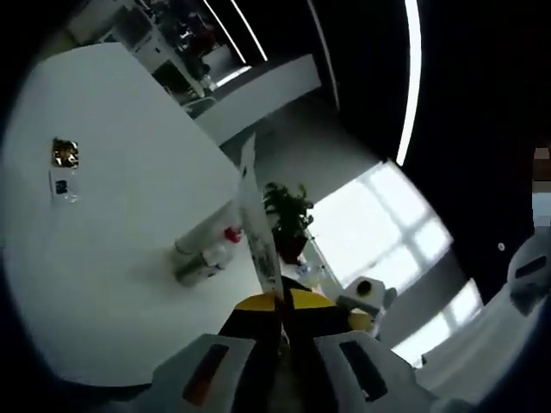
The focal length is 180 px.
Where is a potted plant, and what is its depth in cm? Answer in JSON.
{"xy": [287, 208], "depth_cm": 106.5}
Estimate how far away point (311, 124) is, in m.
3.304
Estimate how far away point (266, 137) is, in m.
3.499
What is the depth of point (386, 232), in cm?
220.5
